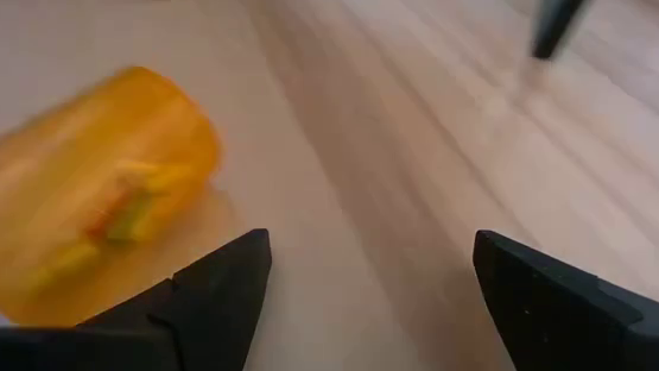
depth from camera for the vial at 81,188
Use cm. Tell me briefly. The vial at 81,188 sits 9.1 centimetres from the camera.
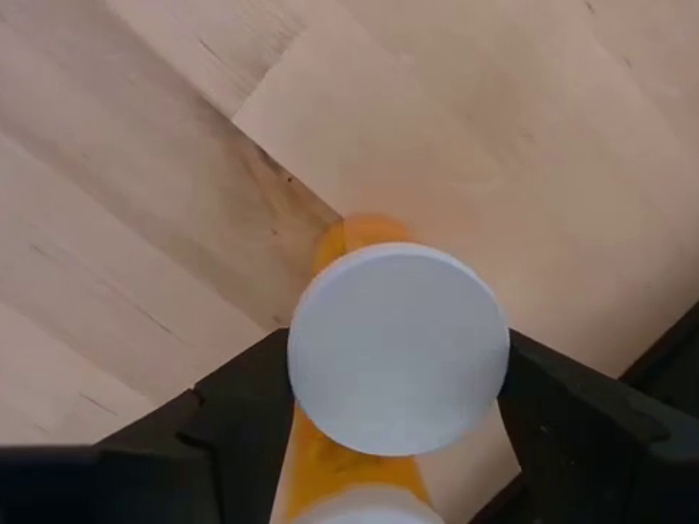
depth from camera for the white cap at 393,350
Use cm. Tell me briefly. The white cap at 393,350 sits 8.6 centimetres from the camera.
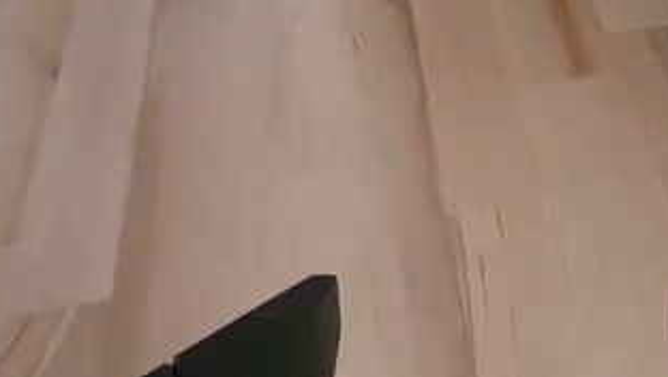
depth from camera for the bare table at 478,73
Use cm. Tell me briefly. The bare table at 478,73 sits 32.8 centimetres from the camera.
